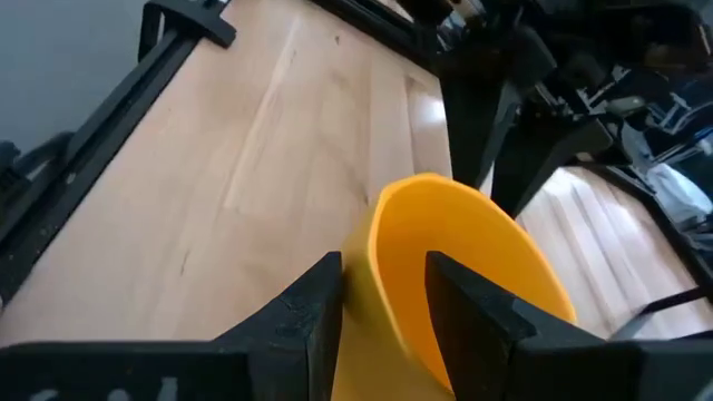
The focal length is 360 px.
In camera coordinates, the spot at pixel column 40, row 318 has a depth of 12.4 cm.
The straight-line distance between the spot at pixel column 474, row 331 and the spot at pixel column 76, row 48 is 24.1 cm.
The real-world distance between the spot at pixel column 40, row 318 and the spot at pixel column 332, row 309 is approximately 11.4 cm.
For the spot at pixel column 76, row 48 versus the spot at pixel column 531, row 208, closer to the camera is the spot at pixel column 76, row 48.
